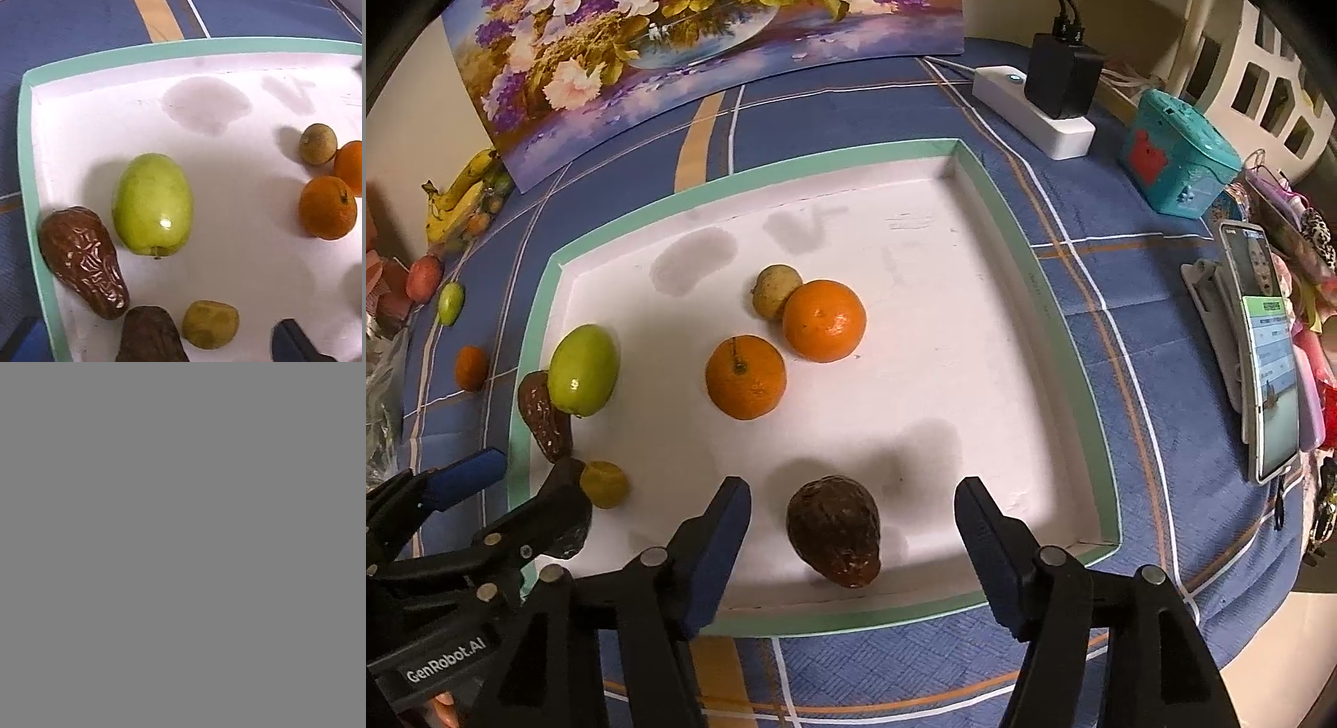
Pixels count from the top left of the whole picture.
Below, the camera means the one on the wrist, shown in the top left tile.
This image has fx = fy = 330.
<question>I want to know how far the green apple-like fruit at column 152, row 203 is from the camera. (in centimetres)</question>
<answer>About 13.8 centimetres from the camera.</answer>
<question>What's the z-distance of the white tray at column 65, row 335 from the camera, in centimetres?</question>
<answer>13.8 centimetres.</answer>
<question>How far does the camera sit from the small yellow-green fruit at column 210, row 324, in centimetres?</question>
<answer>The depth is 13.8 centimetres.</answer>
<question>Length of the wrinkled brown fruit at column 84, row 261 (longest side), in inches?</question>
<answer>2.2 inches, roughly.</answer>
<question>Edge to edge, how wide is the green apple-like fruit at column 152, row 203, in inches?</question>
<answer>About 1.4 inches, judging by the image.</answer>
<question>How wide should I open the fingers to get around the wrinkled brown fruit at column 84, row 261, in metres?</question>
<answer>0.029 metres or so.</answer>
